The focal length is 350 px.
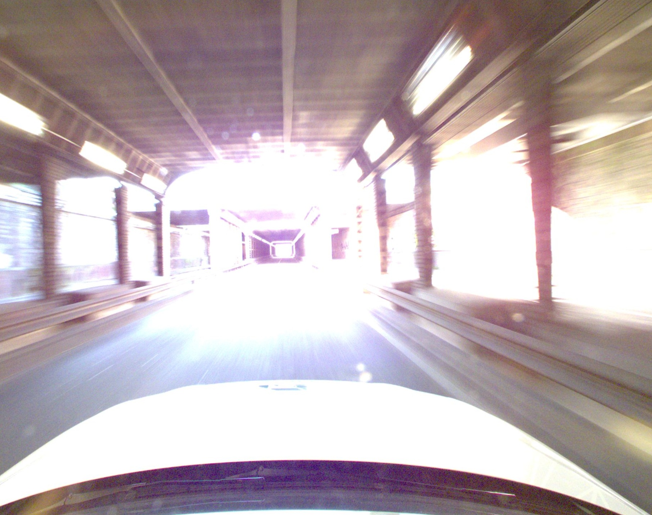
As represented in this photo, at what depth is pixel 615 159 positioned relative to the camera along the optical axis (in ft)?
34.0

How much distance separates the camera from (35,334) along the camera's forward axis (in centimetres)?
554

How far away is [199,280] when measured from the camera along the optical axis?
17452mm

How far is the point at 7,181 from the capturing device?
12.2 metres

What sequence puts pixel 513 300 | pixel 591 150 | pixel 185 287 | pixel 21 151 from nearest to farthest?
1. pixel 21 151
2. pixel 513 300
3. pixel 591 150
4. pixel 185 287

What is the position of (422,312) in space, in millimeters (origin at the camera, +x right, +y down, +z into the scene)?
(1584, 915, 6225)

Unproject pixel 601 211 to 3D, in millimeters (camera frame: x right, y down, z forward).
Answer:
(7658, -1317, 10908)

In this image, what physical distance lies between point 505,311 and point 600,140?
343 inches

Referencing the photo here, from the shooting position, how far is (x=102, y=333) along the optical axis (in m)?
6.88

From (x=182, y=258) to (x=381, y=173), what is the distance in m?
29.8

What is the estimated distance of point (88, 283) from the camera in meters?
8.37

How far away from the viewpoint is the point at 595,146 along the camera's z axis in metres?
10.9

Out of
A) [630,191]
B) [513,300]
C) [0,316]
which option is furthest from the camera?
[630,191]

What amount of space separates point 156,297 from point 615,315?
11.7 metres

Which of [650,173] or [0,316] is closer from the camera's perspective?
[0,316]

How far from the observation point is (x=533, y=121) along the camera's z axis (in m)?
4.04

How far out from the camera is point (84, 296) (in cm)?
730

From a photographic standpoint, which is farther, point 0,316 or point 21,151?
point 21,151

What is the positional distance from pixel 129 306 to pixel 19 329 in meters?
4.11

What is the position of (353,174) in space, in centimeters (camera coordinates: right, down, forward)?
(89, -289, 1244)

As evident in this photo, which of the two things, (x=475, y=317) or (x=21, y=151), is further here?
(x=21, y=151)

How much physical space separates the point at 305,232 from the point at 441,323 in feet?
131

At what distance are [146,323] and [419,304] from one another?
6.09 m
